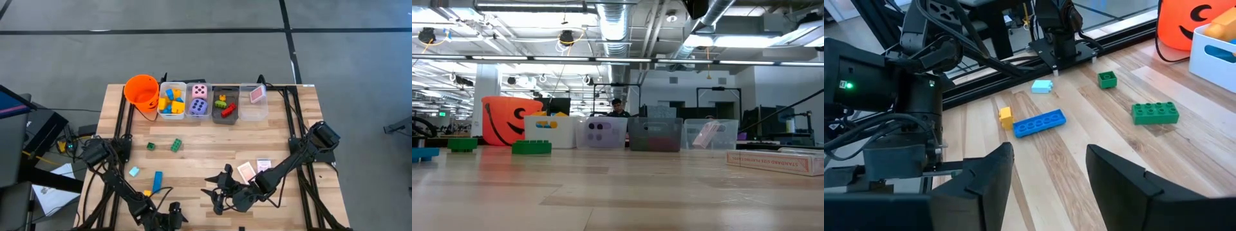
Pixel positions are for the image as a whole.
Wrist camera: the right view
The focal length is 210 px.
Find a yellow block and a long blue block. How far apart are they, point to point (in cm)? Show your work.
Yellow block: pixel (1005, 117), depth ≈ 39.3 cm
Long blue block: pixel (1039, 123), depth ≈ 38.7 cm
Difference across the image ≈ 6.5 cm
Depth difference = 39.3 - 38.7 = 0.6 cm
Distance = √(difference across the image² + depth difference²) = √(6.5² + 0.6²) = 6.5 cm
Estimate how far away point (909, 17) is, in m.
0.264
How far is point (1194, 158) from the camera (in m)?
0.287
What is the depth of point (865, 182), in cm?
23.4
